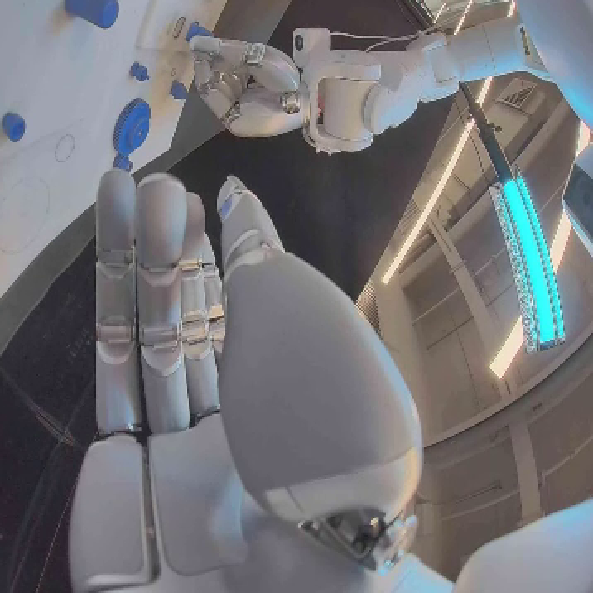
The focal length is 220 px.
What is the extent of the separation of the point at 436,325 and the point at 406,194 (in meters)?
1.796

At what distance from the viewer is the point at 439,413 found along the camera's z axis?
216.0cm

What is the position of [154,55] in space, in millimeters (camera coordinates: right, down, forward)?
(-153, -219, 157)

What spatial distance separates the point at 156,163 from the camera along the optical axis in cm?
32.9

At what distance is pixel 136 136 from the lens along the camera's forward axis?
19.4 cm

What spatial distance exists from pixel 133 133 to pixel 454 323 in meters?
3.032

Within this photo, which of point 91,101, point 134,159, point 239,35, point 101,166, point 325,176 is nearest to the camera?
point 91,101

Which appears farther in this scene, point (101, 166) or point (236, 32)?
point (236, 32)

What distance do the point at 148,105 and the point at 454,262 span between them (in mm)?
2779

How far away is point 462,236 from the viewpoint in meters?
2.383

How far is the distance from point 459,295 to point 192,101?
296.9cm

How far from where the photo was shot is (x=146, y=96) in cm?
19.0

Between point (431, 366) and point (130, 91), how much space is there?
3023mm

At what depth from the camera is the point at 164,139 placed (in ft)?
1.021

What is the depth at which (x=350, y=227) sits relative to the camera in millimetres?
1273

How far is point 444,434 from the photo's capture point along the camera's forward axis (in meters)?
1.545

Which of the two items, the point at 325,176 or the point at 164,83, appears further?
the point at 325,176

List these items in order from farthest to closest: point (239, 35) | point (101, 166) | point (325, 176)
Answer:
point (325, 176)
point (239, 35)
point (101, 166)

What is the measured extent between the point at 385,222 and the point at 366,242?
0.153 m

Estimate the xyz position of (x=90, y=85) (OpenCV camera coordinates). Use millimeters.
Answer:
(-170, -143, 99)

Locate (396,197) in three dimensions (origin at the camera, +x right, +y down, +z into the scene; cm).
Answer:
(62.6, -46.8, 125.1)

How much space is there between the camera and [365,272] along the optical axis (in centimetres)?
140.8
